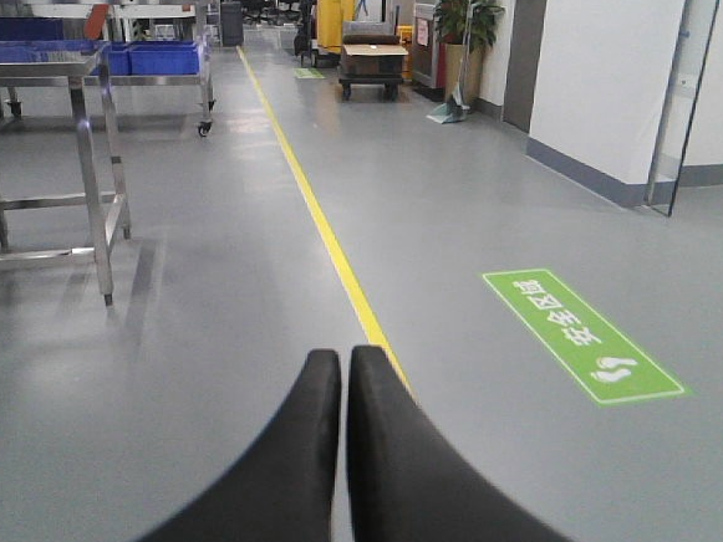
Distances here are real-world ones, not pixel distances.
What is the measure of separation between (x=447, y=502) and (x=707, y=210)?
3335 mm

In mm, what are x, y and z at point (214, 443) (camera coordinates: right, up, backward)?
(-340, -399, -1453)

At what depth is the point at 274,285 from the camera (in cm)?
216.2

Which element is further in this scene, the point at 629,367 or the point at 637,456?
the point at 629,367

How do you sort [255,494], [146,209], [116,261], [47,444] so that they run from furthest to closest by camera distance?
[146,209] → [116,261] → [47,444] → [255,494]

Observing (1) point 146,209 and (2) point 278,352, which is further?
(1) point 146,209

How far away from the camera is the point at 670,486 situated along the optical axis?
1382 mm

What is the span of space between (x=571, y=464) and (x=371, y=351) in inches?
57.44

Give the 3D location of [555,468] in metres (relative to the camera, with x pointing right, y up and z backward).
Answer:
(0.432, -0.438, -1.420)

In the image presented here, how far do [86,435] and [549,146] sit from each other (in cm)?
291.7

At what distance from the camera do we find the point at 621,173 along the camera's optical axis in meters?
2.979

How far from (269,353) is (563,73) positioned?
2457 mm

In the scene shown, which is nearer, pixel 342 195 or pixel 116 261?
pixel 116 261

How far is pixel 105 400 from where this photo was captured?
1578 mm

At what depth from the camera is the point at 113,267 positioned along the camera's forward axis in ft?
7.378

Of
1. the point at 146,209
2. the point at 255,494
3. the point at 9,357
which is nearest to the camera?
the point at 255,494

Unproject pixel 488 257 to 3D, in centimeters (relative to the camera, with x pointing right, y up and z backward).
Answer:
(49.7, 5.2, -241.7)

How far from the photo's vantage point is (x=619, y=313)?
6.743 ft

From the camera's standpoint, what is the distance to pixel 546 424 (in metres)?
1.549

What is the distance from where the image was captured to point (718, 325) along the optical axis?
201.7 centimetres

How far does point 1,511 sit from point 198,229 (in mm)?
1507

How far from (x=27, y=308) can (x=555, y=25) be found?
116.35 inches

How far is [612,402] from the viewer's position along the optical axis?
64.47 inches
